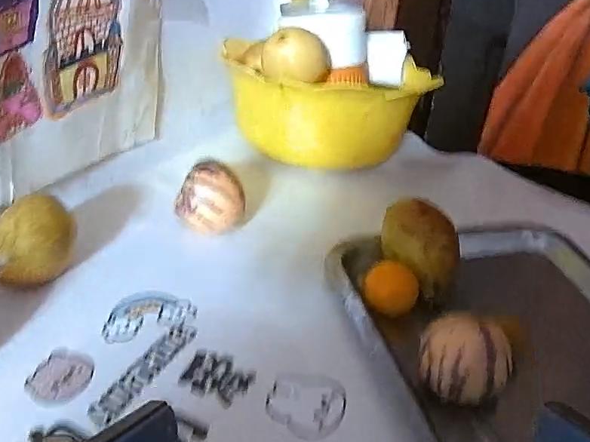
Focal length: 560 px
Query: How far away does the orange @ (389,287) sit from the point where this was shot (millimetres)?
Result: Maybe 347 mm.
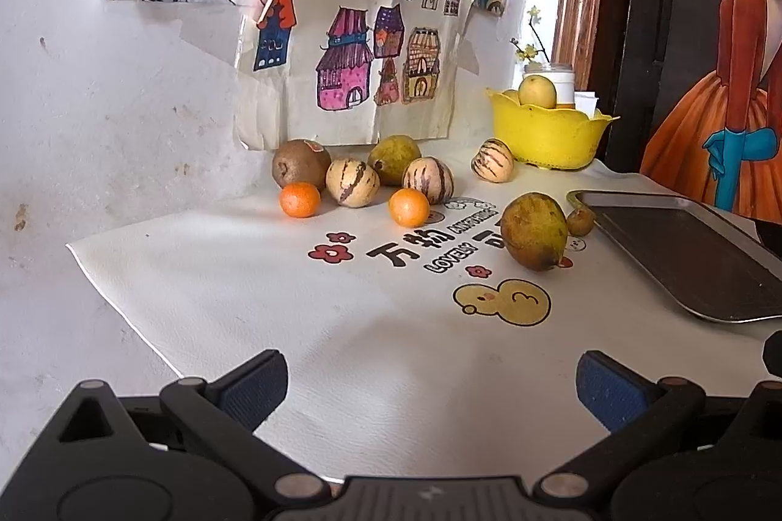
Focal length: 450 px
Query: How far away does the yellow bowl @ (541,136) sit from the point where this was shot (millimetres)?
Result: Maybe 636 mm.
